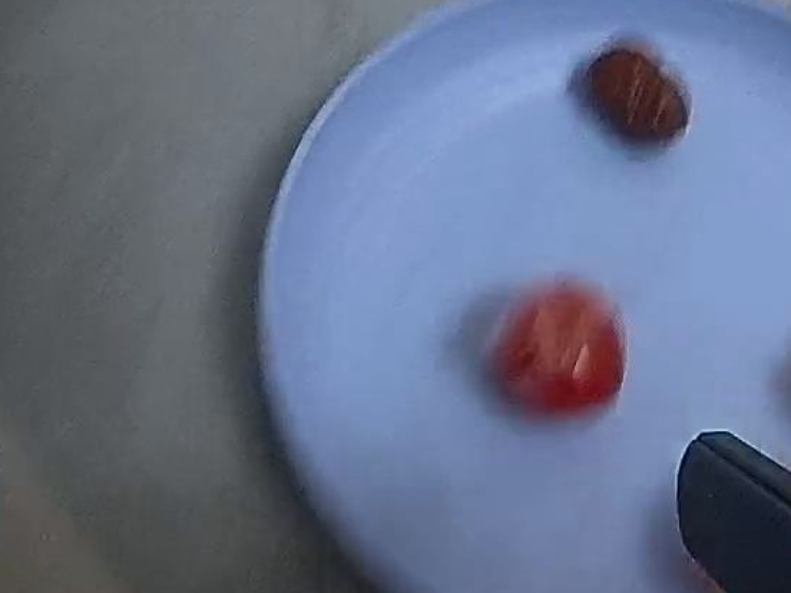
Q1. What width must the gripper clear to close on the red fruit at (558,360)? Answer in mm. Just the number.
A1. 30

